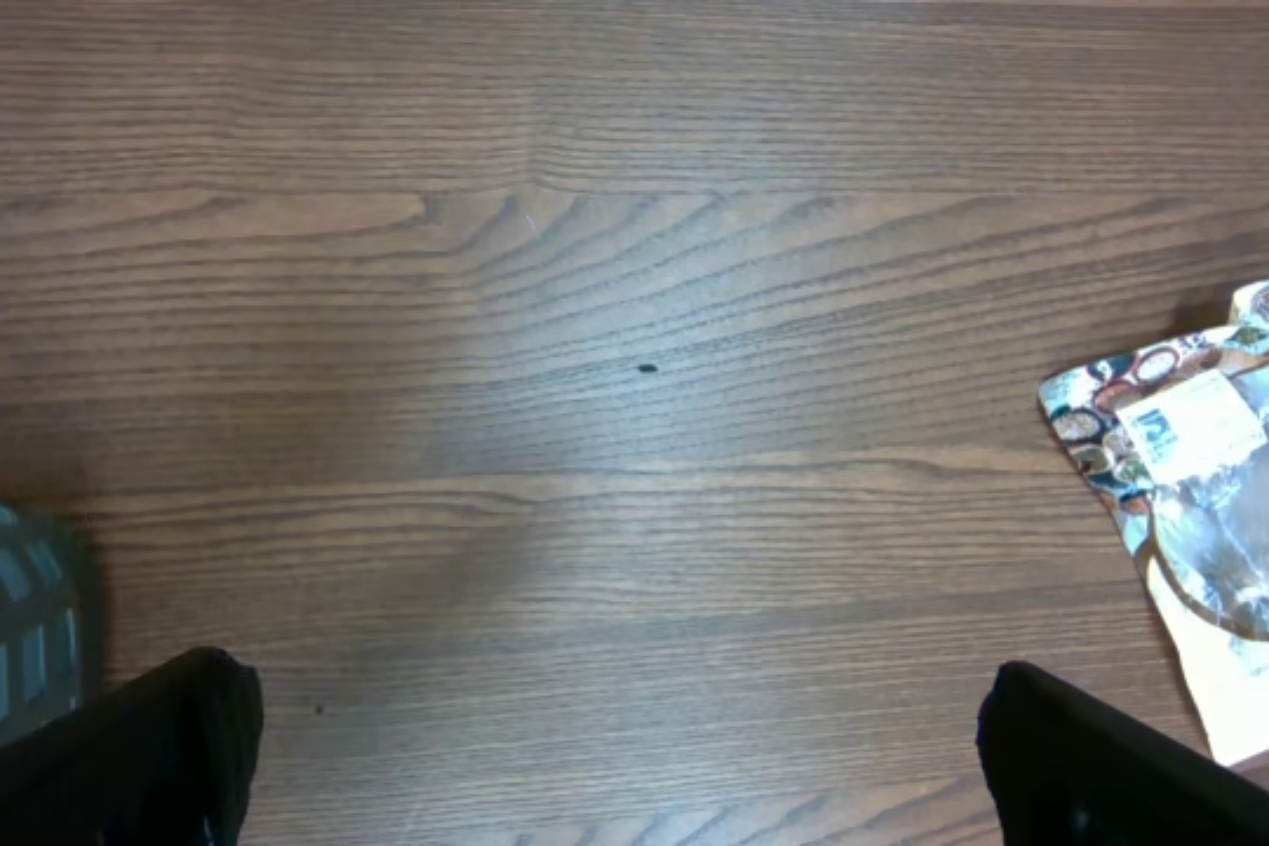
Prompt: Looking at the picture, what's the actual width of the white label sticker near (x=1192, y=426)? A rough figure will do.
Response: roughly 52 mm

